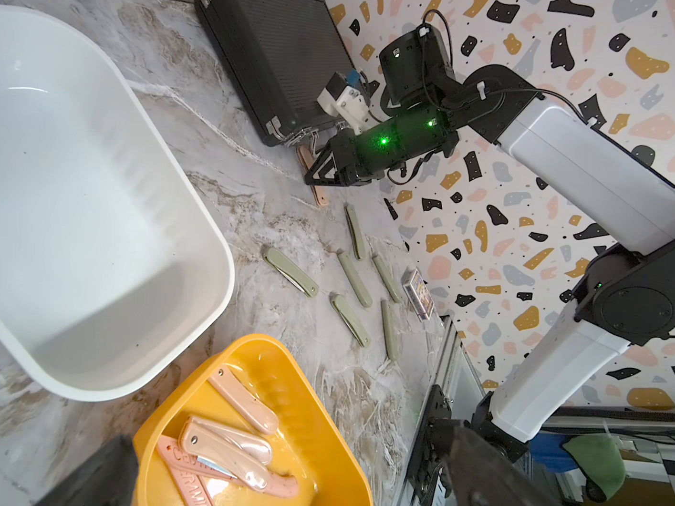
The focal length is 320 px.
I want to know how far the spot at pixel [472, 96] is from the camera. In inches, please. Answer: 14.4 inches
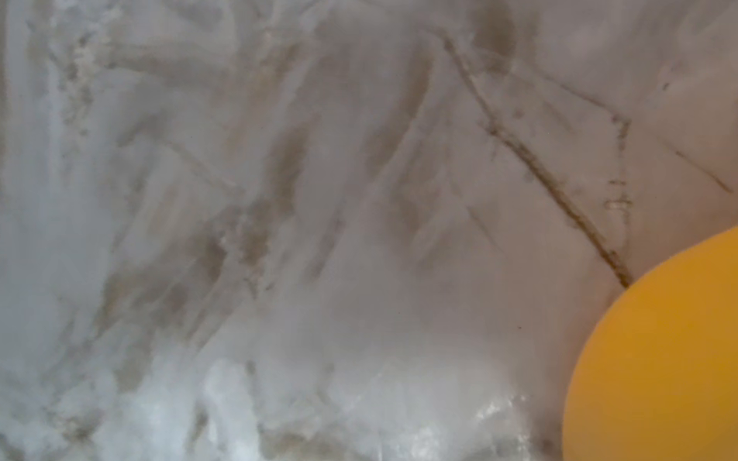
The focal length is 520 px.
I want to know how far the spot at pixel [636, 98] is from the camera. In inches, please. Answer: 3.9 inches
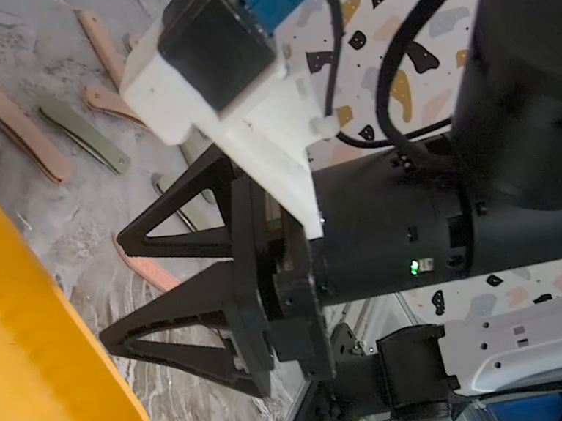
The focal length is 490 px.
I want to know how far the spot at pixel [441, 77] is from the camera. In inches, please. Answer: 29.7 inches
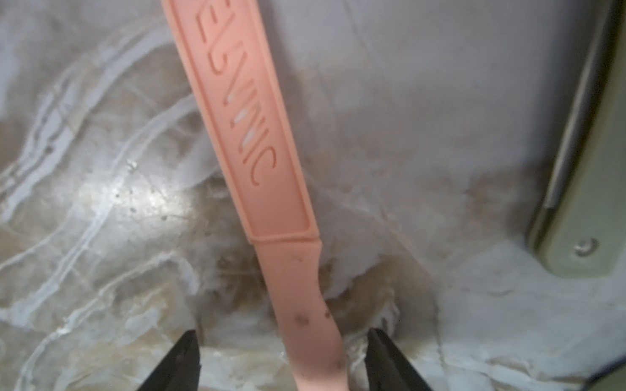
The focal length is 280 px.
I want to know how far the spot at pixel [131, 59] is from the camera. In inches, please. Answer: 2.5 inches
